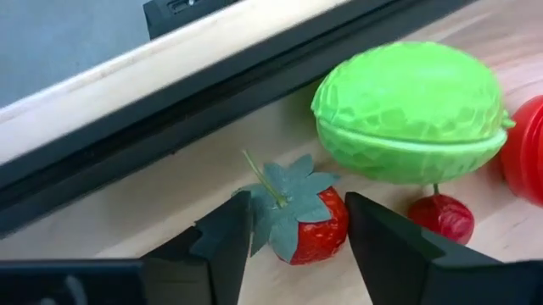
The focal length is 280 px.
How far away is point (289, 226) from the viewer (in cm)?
9.9

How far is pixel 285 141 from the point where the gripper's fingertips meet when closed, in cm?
2.8

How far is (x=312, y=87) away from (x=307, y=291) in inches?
3.61

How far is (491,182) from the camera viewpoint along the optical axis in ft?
0.445

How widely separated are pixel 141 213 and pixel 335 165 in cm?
8.6

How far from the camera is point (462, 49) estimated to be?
0.131m

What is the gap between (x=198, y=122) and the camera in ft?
0.322

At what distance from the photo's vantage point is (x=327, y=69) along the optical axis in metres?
0.103

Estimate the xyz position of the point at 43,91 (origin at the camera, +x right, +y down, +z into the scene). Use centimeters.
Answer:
(-9.2, -2.6, 10.9)

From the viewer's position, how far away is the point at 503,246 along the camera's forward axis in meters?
0.138

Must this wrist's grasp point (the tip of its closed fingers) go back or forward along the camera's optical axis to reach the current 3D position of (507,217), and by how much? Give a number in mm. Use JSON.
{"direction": "forward", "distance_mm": 28}

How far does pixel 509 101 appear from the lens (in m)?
0.135

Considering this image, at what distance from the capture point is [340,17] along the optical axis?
102 millimetres

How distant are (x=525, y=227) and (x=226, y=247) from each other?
0.158m

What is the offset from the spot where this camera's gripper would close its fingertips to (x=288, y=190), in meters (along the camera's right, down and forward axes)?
(-0.005, -0.005, -0.002)

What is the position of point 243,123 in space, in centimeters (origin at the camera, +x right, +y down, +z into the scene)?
(-1.3, -1.4, 11.8)

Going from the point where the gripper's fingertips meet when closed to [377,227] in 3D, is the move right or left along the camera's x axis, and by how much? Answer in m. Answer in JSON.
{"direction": "right", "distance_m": 0.020}

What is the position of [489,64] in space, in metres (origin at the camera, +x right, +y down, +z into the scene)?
(0.106, -0.045, 0.133)

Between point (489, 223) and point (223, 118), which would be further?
point (489, 223)

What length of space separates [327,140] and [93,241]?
0.334 feet

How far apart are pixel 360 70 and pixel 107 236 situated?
0.116 m

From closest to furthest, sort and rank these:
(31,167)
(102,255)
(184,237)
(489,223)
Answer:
(184,237)
(31,167)
(102,255)
(489,223)

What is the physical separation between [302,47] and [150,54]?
0.204 ft

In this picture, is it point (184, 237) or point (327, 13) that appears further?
point (327, 13)

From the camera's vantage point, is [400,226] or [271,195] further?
[271,195]

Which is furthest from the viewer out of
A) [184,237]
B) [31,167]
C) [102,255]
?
[102,255]

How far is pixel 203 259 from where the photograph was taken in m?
0.058
